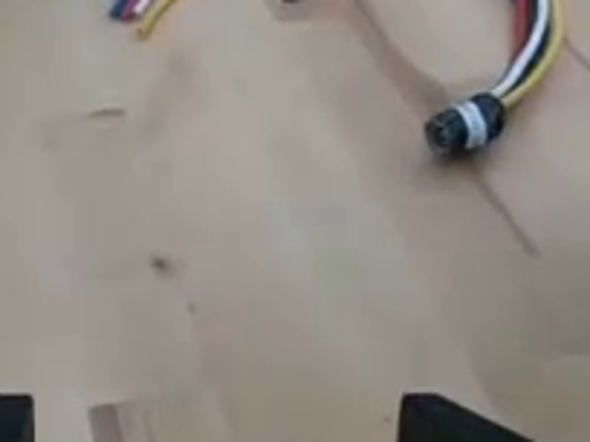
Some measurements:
Of the pair the spot at pixel (146, 200) and the spot at pixel (484, 88), the one farther out is the spot at pixel (484, 88).
Comparing the spot at pixel (137, 108) and the spot at pixel (235, 244), the smaller distance from the camera belongs to the spot at pixel (235, 244).
The camera is separated from the spot at pixel (7, 93) by 42cm.
From where the picture was taken, the spot at pixel (67, 4) is about 47cm away.
Along the camera's viewing axis, the spot at pixel (461, 67) is 46cm out.
